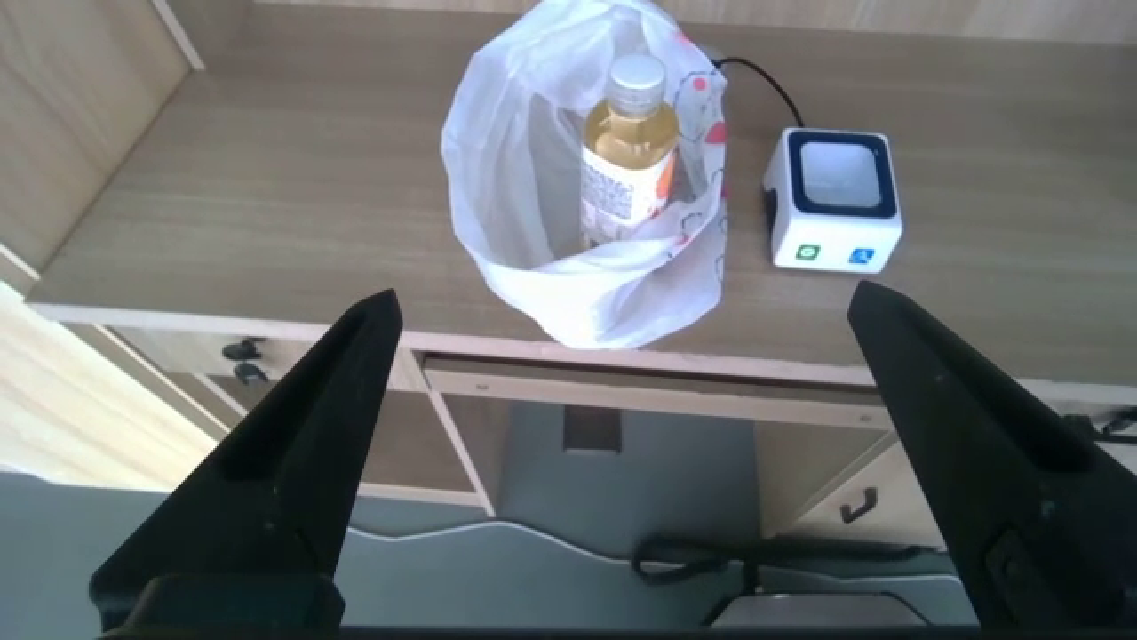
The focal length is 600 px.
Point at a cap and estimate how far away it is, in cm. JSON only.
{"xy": [636, 73], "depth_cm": 37.7}
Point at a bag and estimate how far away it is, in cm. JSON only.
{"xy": [610, 296], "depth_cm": 43.6}
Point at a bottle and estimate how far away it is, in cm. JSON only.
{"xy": [633, 123], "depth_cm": 39.4}
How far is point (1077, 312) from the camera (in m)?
0.492
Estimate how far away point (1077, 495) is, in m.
0.075
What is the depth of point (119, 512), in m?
1.114
